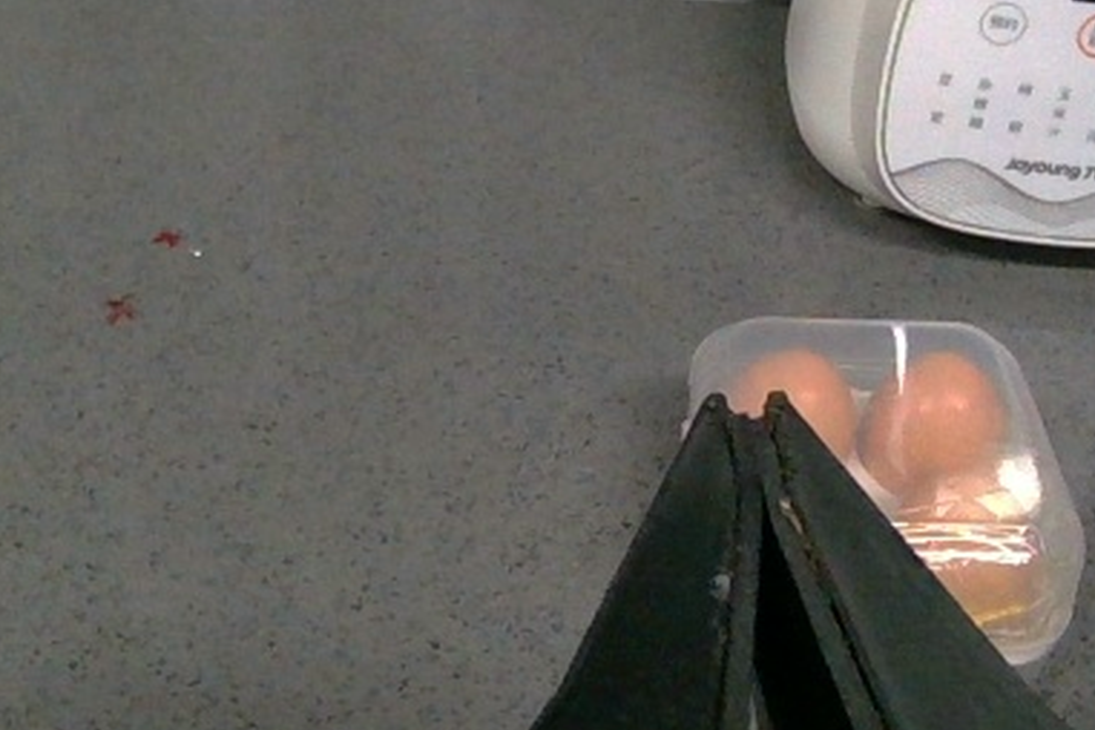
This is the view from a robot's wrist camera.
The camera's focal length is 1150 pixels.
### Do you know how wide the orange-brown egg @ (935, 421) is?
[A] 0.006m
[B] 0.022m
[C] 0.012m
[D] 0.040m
[D] 0.040m

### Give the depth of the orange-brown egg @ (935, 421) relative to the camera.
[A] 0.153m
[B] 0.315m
[B] 0.315m

